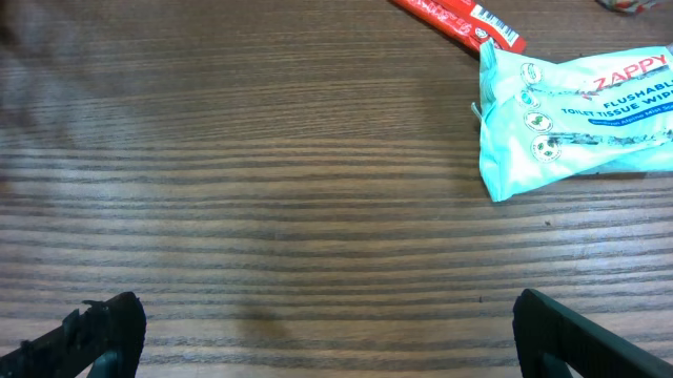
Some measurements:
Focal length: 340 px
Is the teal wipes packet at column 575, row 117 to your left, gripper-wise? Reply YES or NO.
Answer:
NO
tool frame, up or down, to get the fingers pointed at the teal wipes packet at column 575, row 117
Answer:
Move up.
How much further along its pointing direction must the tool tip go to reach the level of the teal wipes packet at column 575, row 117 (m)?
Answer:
It's 0.101 m.
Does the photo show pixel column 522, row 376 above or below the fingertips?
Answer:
In the photo, pixel column 522, row 376 is below the fingertips.
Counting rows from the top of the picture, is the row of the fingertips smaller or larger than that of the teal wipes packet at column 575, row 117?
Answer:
The row number is larger for the fingertips.
